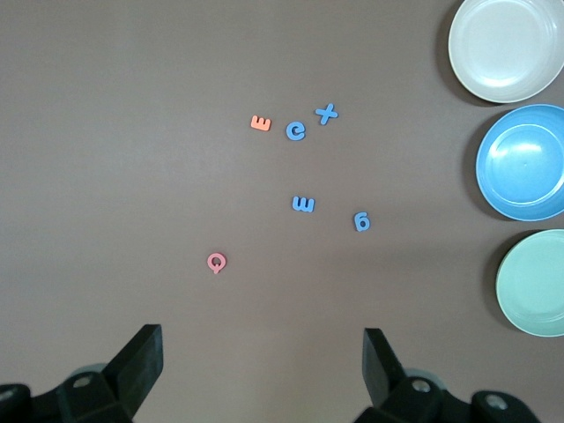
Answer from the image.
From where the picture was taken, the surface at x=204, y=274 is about 63.8 cm away.
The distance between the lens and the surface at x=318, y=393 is 66.3 cm.
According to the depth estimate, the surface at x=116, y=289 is 64.4 cm from the camera.
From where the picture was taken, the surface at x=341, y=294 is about 63.8 cm away.
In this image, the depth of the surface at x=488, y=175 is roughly 60.2 cm.
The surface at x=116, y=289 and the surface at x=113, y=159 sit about 24.3 cm from each other.
